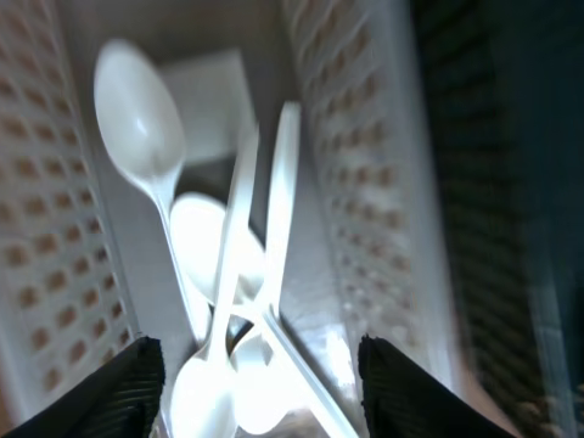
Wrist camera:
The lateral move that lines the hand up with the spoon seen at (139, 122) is 2.2 inches left.
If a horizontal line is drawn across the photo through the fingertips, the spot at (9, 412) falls below it.
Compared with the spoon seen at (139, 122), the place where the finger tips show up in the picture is lower.
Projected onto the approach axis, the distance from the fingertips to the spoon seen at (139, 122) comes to 4.6 inches.
